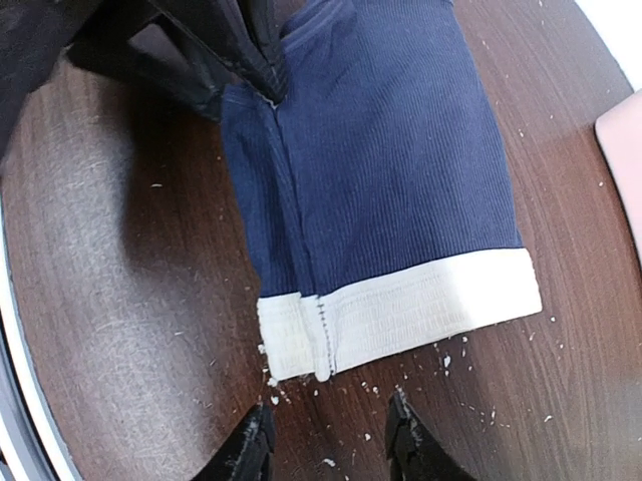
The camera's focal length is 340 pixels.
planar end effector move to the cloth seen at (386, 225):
1.0in right, then 1.3in up
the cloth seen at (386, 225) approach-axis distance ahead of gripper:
3.0in
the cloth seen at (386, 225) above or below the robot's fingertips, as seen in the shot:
above
